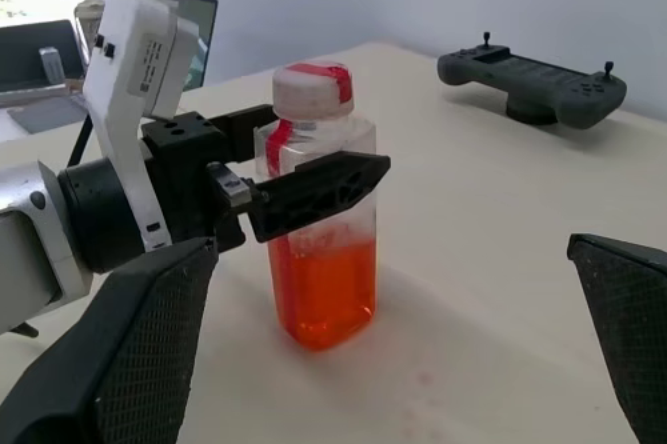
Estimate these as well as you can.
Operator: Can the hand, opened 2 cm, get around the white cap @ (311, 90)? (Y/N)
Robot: N.
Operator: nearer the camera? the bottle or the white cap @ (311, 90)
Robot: The white cap.
